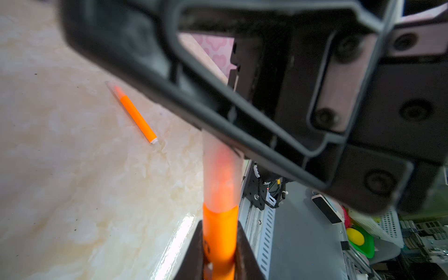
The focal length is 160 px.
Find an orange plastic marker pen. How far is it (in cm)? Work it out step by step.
Pixel: (150, 135)
Edges: (110, 82), (156, 142)
Span in the image = √((156 − 110)² + (142 − 82)²) = 76 px
True span ≈ 13.9 cm
Depth = focal length × true span / span in the image = 160 × 13.9 / 76 = 29.3 cm
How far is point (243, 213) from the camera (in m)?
0.365
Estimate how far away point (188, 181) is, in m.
0.313
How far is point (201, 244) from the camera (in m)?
0.070
